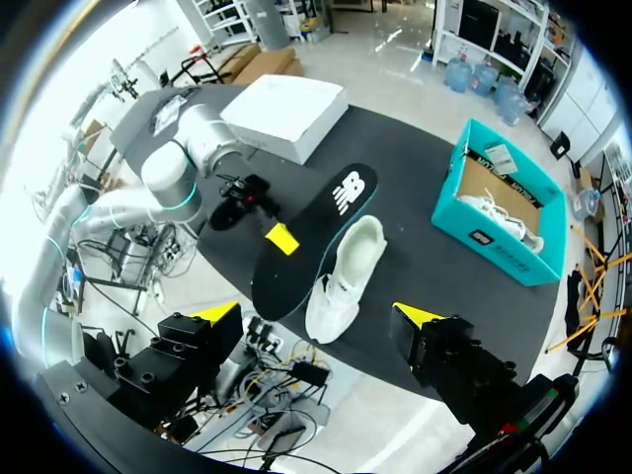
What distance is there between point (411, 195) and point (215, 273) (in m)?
1.379

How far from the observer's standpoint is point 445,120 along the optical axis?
57.09 inches

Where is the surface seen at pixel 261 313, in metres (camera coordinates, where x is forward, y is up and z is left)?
(0.279, -0.116, 0.082)

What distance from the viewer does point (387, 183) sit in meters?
0.535

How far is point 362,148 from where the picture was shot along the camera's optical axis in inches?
22.82

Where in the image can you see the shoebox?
(505,208)

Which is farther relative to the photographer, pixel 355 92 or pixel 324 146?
pixel 355 92

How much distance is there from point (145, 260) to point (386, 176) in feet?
6.600

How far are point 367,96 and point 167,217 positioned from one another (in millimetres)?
2005

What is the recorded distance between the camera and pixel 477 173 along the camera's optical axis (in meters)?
0.487

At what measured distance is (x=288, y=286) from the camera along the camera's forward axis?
0.269 meters

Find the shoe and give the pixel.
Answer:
[345,276]

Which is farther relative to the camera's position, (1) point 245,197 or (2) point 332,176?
(2) point 332,176

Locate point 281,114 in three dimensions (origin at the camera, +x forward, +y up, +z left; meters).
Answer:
(0.677, 0.438, 0.132)

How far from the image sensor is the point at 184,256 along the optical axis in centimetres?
147.4

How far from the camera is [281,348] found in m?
1.039

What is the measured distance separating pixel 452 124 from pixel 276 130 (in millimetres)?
1694

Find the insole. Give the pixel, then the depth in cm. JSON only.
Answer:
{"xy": [316, 237], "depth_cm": 27.0}

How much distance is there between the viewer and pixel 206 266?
1.414 m

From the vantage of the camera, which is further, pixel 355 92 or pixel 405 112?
pixel 355 92
